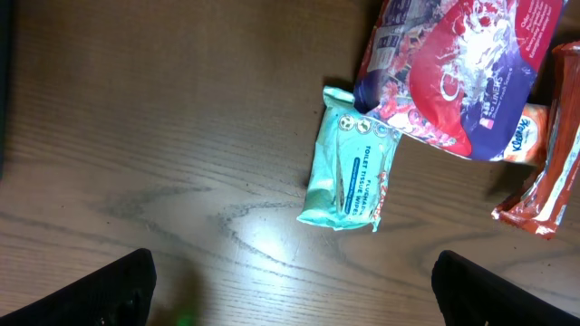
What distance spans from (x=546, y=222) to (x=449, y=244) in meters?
0.086

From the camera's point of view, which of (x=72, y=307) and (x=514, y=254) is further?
(x=514, y=254)

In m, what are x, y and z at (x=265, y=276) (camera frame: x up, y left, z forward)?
(-0.120, 0.029, 0.312)

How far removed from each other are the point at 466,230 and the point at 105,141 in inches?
14.52

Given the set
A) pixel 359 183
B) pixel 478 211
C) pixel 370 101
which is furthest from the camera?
pixel 478 211

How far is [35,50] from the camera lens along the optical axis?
0.244m

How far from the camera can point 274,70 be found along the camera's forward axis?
0.259 m

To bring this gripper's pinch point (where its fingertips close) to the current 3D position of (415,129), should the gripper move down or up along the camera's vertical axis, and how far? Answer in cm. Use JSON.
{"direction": "up", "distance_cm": 5.8}

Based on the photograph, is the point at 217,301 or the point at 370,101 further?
the point at 217,301

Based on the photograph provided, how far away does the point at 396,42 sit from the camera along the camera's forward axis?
0.660 ft

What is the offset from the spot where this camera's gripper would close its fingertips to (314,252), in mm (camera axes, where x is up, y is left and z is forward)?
(-59, -23, 212)

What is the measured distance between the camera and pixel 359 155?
0.247m

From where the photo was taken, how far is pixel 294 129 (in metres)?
0.273

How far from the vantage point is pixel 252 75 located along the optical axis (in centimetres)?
25.9

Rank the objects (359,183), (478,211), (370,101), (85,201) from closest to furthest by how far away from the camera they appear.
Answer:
(370,101), (359,183), (85,201), (478,211)

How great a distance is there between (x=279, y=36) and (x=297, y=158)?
0.109 m

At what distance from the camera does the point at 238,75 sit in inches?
10.17

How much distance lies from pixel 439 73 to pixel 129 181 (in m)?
0.278

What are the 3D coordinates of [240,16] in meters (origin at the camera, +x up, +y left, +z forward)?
(0.123, 0.044, 0.246)

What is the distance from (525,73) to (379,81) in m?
0.110

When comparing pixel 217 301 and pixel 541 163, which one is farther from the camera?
pixel 217 301

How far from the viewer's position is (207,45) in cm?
25.1

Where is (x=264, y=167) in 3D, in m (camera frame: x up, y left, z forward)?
(-0.004, 0.027, 0.281)

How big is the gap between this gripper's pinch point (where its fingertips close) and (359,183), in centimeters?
16.4

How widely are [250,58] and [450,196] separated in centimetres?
23.8

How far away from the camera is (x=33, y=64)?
0.809ft

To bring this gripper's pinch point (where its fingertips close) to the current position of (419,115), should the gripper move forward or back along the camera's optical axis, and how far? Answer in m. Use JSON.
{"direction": "forward", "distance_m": 0.111}
